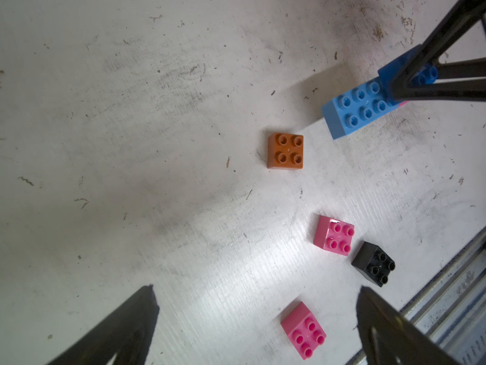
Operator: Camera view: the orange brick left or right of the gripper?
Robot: right
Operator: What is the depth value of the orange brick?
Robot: roughly 19.8 centimeters
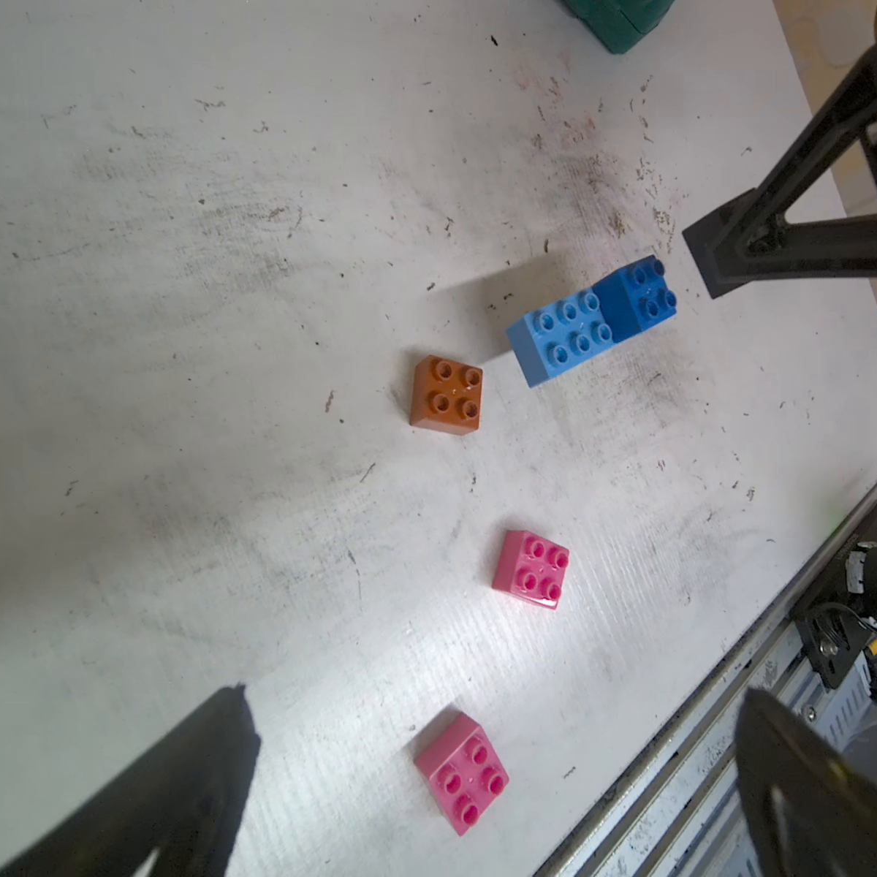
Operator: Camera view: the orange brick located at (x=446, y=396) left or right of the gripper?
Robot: left
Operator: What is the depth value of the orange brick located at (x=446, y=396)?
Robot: roughly 24.3 centimeters
